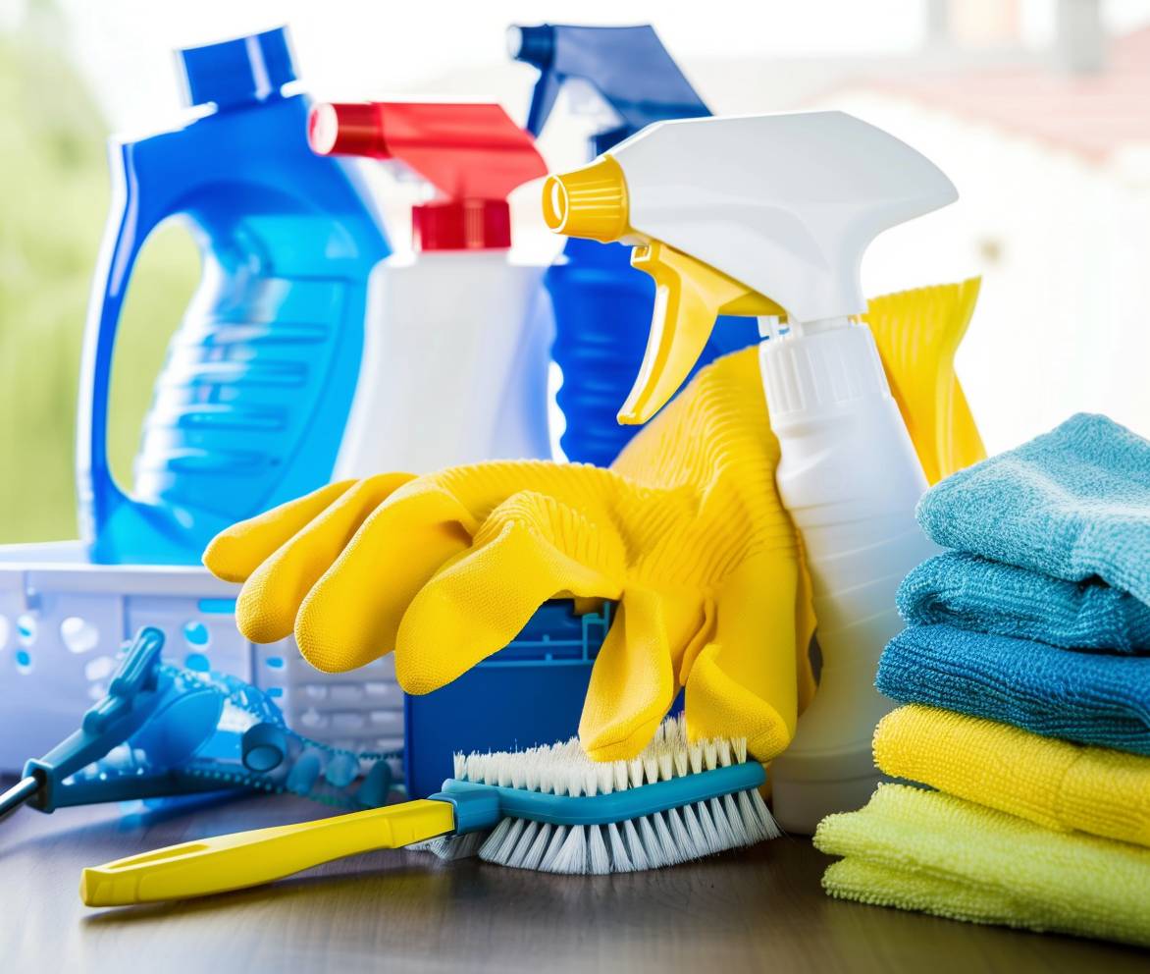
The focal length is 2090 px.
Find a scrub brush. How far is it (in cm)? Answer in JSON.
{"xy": [495, 821], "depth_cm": 72.6}
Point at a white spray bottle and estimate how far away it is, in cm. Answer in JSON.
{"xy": [813, 365], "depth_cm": 76.7}
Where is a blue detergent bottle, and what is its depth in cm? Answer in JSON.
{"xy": [238, 313], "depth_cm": 94.7}
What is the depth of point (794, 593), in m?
0.78
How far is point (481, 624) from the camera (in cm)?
69.8
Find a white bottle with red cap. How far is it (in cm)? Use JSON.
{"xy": [447, 296], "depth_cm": 89.7}
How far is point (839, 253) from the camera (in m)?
0.77
